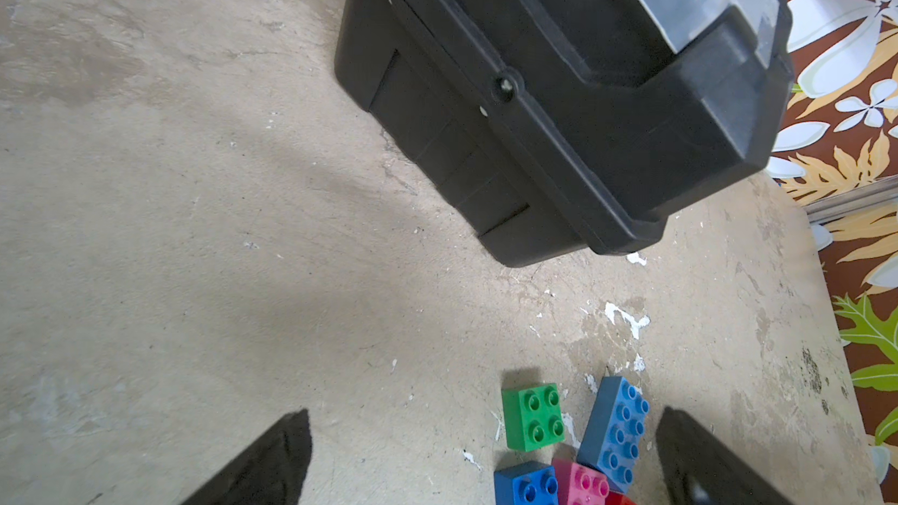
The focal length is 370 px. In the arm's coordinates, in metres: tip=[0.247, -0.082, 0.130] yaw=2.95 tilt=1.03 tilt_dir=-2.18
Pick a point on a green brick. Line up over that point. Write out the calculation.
Green brick: at (534, 428)
Where the gripper would land: (357, 419)
Error right in the picture ≈ 0.098 m
Error up in the picture ≈ -0.005 m
Picture right, in the arm's axes = (cos(yaw), sin(yaw)) = (cos(2.95), sin(2.95)) = (-0.982, 0.190)
Picture up, in the arm's axes = (-sin(yaw), cos(yaw)) = (-0.190, -0.982)
Move = error right · picture right + error up · picture up = 0.098 · (-0.982, 0.190) + (-0.005) · (-0.190, -0.982) = (-0.095, 0.024) m
Target = tip + move = (0.247, -0.082) + (-0.095, 0.024) = (0.152, -0.058) m
Length of the move = √((-0.095)² + 0.024²) = 0.098 m
Lined up before moving (within 0.02 m)? 0.098 ≥ 0.02, so no
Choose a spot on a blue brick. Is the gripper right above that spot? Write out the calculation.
Blue brick: at (614, 432)
Where the gripper would land: (357, 419)
Error right in the picture ≈ 0.168 m
Error up in the picture ≈ -0.010 m
Picture right, in the arm's axes = (cos(yaw), sin(yaw)) = (cos(2.95), sin(2.95)) = (-0.982, 0.190)
Picture up, in the arm's axes = (-sin(yaw), cos(yaw)) = (-0.190, -0.982)
Move = error right · picture right + error up · picture up = 0.168 · (-0.982, 0.190) + (-0.010) · (-0.190, -0.982) = (-0.163, 0.042) m
Target = tip + move = (0.247, -0.082) + (-0.163, 0.042) = (0.084, -0.040) m
Length of the move = √((-0.163)² + 0.042²) = 0.168 m
Lined up (within 0.02 m)? 0.168 ≥ 0.02, so no
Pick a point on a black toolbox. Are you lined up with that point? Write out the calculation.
Black toolbox: at (570, 129)
Where the gripper would land: (357, 419)
Error right in the picture ≈ 0.045 m
Error up in the picture ≈ 0.112 m
Picture right, in the arm's axes = (cos(yaw), sin(yaw)) = (cos(2.95), sin(2.95)) = (-0.982, 0.190)
Picture up, in the arm's axes = (-sin(yaw), cos(yaw)) = (-0.190, -0.982)
Move = error right · picture right + error up · picture up = 0.045 · (-0.982, 0.190) + 0.112 · (-0.190, -0.982) = (-0.065, -0.101) m
Target = tip + move = (0.247, -0.082) + (-0.065, -0.101) = (0.182, -0.183) m
Length of the move = √((-0.065)² + (-0.101)²) = 0.120 m
Lined up (within 0.02 m)? 0.120 ≥ 0.02, so no
